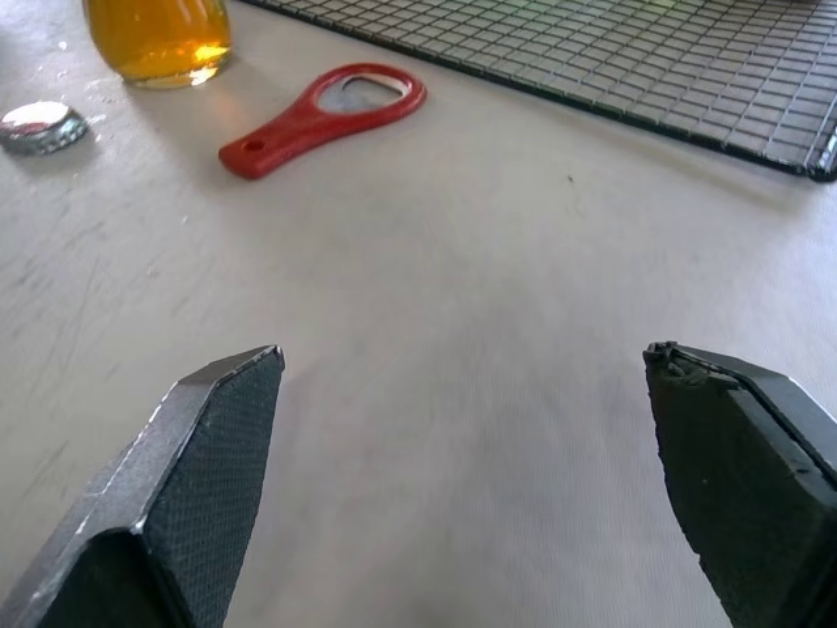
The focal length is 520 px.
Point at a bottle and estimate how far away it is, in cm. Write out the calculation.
Location: (158, 42)
Endpoints: (96, 43), (230, 43)
Span in pixels = 230 - 96 = 134 px
Actual span ~ 5.4 cm
Depth = focal length * actual span / span in pixels = 520 * 5.4 / 134 = 21.0 cm
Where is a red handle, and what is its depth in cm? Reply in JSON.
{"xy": [304, 127], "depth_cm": 19.3}
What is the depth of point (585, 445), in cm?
11.6
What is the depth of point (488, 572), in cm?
9.9
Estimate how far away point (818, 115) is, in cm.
20.2
